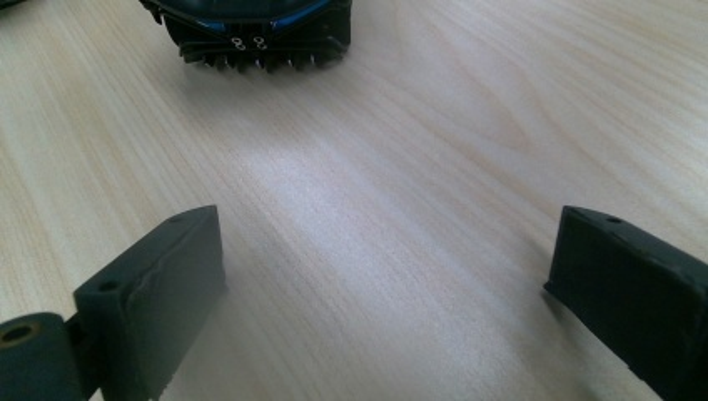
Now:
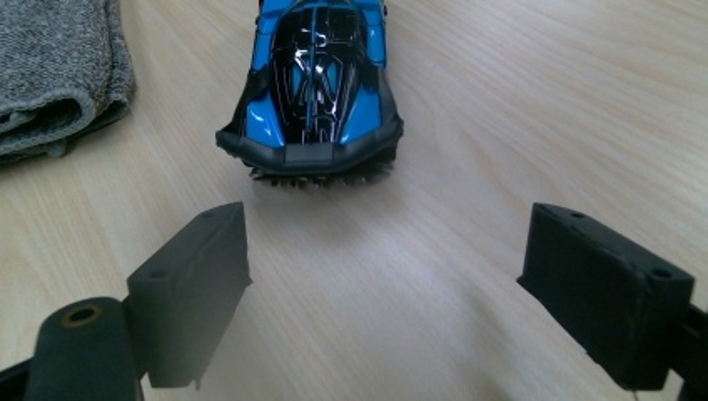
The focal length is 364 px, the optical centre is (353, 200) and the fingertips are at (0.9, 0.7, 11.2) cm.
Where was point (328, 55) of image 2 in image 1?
out of view
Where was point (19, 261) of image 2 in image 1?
out of view
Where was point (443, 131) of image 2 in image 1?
[405, 20]
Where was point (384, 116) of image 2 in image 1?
out of view
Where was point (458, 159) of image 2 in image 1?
[421, 48]
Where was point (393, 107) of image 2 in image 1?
out of view
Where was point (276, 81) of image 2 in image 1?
out of view
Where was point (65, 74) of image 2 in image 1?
out of view
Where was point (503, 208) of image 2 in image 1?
[470, 96]
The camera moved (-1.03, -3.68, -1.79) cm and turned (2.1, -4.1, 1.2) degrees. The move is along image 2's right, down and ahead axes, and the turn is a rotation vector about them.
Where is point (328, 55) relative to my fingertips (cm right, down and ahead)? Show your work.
Match in image 1: out of view, so can't triangulate
Depth by eye: about 15.3 cm
Right of the camera = (x - centre x) * depth / focal length = (328 - 353) * 15.3 / 364 = -1.1 cm
Down from the camera = (y - centre y) * depth / focal length = (55 - 200) * 15.3 / 364 = -6.1 cm
Offset = (right, down, depth) - fingertips = (-1.1, -6.1, 15.3) - (0.9, 0.7, 11.2) = (-2.0, -6.8, 4.1) cm
Would the fingertips close on that exact spot? no
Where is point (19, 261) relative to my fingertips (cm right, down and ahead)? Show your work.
Match in image 1: out of view, so can't triangulate
Depth by eye: about 15.4 cm
Right of the camera: about -14.3 cm
Down from the camera: about 2.6 cm
Offset = (right, down, depth) - fingertips = (-14.3, 2.6, 15.4) - (0.9, 0.7, 11.2) = (-15.2, 1.9, 4.2) cm
Would the fingertips close on that exact spot? no
